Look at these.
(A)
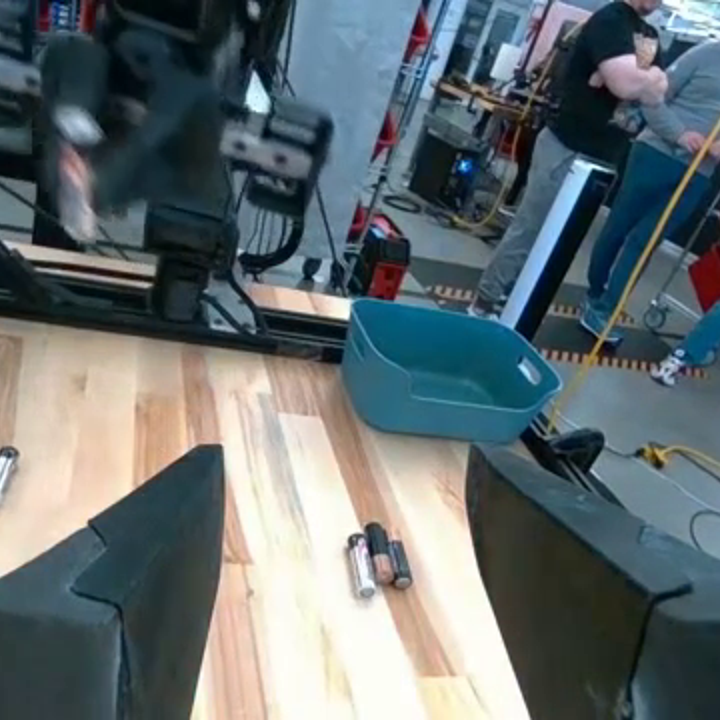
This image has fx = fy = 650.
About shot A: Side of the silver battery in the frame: left.
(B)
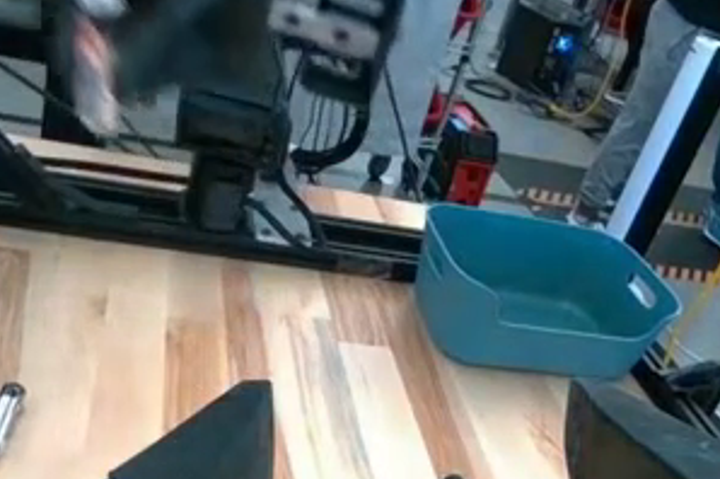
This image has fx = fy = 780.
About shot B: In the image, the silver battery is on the left.
